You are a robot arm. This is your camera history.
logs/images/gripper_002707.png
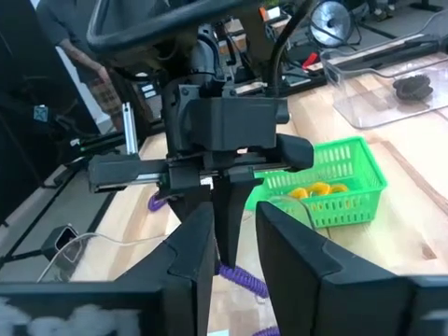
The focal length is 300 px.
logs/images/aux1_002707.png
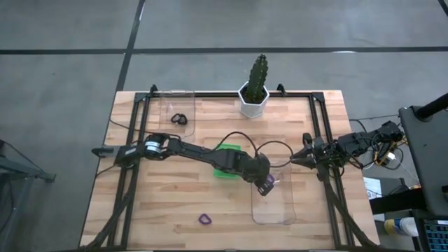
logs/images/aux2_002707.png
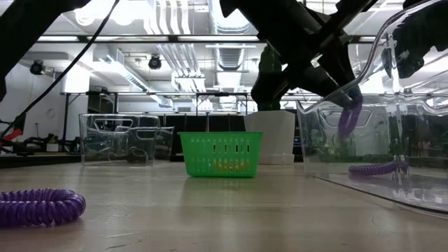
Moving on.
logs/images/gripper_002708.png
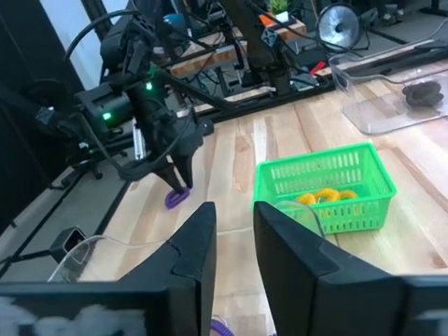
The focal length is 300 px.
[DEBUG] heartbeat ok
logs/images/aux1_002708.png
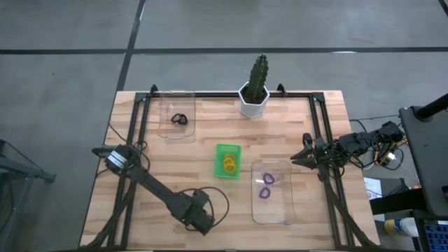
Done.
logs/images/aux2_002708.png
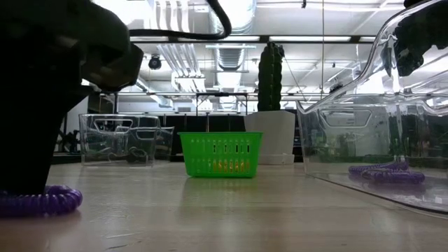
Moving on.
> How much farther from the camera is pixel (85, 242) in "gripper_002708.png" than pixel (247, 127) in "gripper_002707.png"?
276 mm
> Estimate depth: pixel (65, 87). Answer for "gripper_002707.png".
3171 mm
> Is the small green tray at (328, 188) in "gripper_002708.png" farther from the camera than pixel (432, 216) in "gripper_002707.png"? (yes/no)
yes
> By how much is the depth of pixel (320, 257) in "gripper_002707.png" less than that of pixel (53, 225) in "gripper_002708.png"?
2399 mm
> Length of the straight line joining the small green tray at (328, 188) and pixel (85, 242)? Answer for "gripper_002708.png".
368 mm
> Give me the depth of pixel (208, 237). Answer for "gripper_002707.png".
78 mm
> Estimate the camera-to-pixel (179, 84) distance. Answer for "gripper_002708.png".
746 mm
